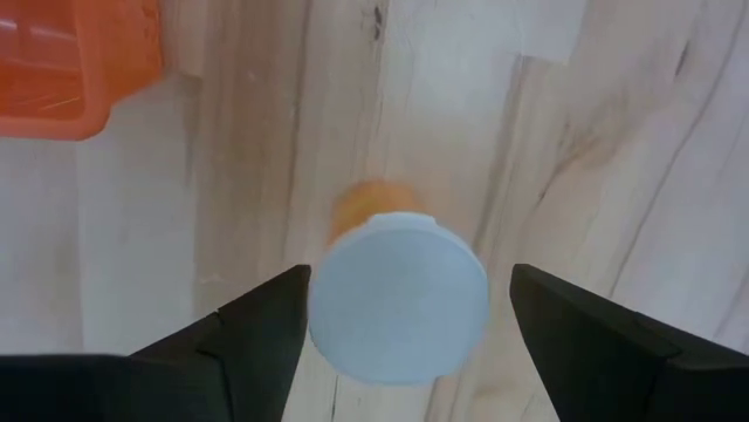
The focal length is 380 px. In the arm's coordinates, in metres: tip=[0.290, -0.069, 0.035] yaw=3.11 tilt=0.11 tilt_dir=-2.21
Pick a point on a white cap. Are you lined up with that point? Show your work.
White cap: at (399, 288)
Going straight down, the gripper lands at: (412, 277)
Error right in the image ≈ -0.006 m
Error up in the image ≈ 0.006 m, ignoring height (the point only appears below the landing spot because of the viewpoint)
Image right, in the arm's axes = (cos(yaw), sin(yaw)) = (cos(3.11), sin(3.11)) = (-1.000, 0.032)
Image up, in the arm's axes = (-sin(yaw), cos(yaw)) = (-0.032, -1.000)
Move = error right × image right + error up × image up = -0.006 × (-1.000, 0.032) + 0.006 × (-0.032, -1.000) = (0.006, -0.006) m
Goal = tip + move = (0.290, -0.069) + (0.006, -0.006) = (0.296, -0.075) m
Distance to move = √(0.006² + (-0.006)²) = 0.008 m
Lined up (within 0.02 m)? 0.008 < 0.02, so yes
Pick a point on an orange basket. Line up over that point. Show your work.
Orange basket: at (95, 70)
Going straight down, the gripper lands at: (412, 277)
Error right in the image ≈ -0.071 m
Error up in the image ≈ 0.054 m
Image right, in the arm's axes = (cos(yaw), sin(yaw)) = (cos(3.11), sin(3.11)) = (-1.000, 0.032)
Image up, in the arm's axes = (-sin(yaw), cos(yaw)) = (-0.032, -1.000)
Move = error right × image right + error up × image up = -0.071 × (-1.000, 0.032) + 0.054 × (-0.032, -1.000) = (0.069, -0.056) m
Goal = tip + move = (0.290, -0.069) + (0.069, -0.056) = (0.359, -0.125) m
Distance to move = √(0.069² + (-0.056)²) = 0.089 m
Already lined up (within 0.02 m)? 0.089 ≥ 0.02, so no
